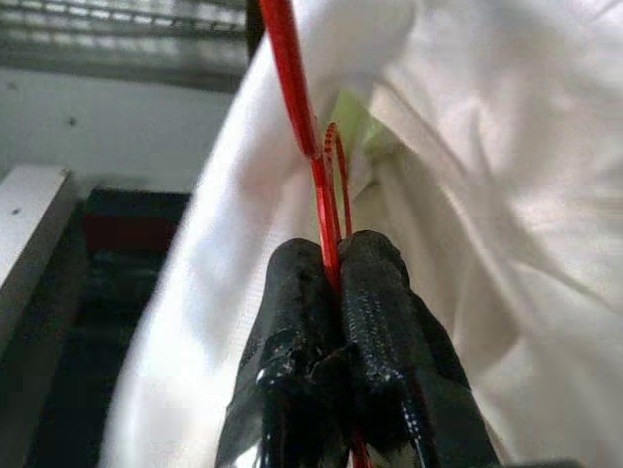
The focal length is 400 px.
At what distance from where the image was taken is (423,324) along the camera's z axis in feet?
0.213

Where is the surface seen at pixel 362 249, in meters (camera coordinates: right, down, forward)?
(0.011, 0.003, 0.083)

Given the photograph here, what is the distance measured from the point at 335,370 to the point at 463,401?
0.018 metres

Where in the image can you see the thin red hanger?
[290, 80]

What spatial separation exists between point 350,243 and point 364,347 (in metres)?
0.031

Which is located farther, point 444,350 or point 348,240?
point 348,240

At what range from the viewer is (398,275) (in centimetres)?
7.6

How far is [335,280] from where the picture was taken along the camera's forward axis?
0.258 ft

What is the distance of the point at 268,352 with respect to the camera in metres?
0.060

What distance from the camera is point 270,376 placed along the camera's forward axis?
0.056 m

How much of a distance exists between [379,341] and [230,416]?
25 mm

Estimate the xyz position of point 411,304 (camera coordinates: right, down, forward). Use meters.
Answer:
(0.017, 0.012, 0.067)

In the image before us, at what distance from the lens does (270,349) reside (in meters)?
0.061

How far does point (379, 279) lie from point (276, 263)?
0.88 inches

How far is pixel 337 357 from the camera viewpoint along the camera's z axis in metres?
0.060

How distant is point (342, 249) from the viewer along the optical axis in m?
0.088

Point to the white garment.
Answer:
[489, 193]
